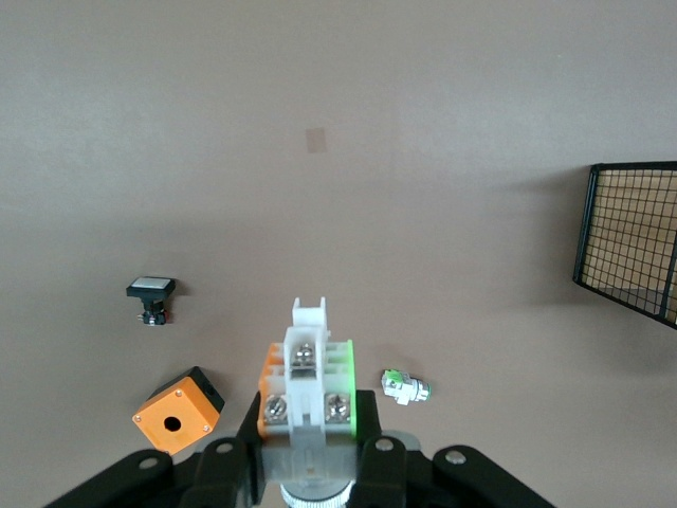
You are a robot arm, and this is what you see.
From the camera's viewpoint, the farther of the point at <607, 255> and the terminal block near <309, 374> is the point at <607, 255>.
From the camera's viewpoint, the farther of the point at <33, 234> and the point at <620, 463> is the point at <620, 463>.
The z-distance from the camera to the point at <519, 346> is 22.4in.
The camera is separated from the point at <440, 236> by 21.0in.
The distance of the point at <607, 255> from the terminal block near <309, 374> is about 19.8in.
The point at <39, 404> is at a depth of 22.6in.
